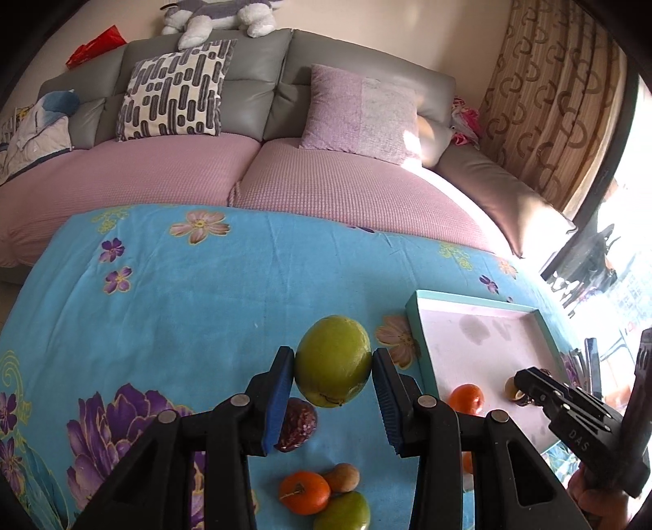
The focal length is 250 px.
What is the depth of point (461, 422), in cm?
6.7
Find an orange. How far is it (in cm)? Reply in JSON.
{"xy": [304, 492], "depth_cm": 12.7}
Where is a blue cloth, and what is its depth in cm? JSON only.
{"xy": [146, 310], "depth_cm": 21.0}
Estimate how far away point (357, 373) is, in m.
0.108
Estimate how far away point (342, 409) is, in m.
0.204
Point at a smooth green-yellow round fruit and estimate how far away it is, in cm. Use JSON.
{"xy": [333, 352], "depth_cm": 10.8}
